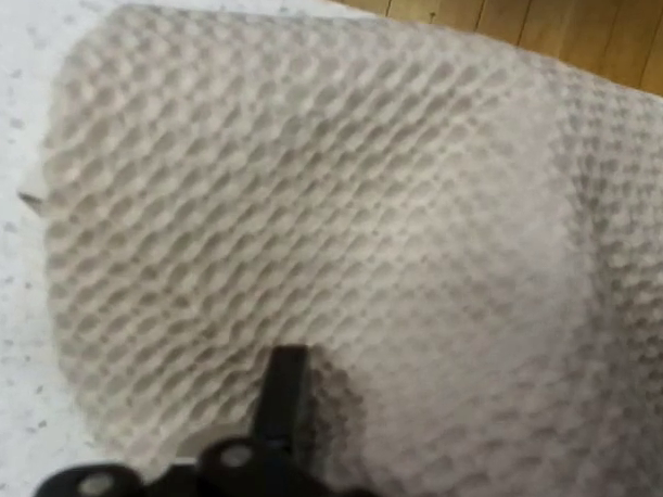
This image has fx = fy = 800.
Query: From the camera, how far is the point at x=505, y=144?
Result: 6.3 inches
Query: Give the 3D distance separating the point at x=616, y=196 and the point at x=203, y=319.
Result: 3.5 inches
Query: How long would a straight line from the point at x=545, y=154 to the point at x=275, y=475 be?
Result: 3.4 inches
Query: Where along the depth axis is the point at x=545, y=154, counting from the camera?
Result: 6.2 inches
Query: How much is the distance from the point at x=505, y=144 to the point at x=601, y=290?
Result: 1.4 inches
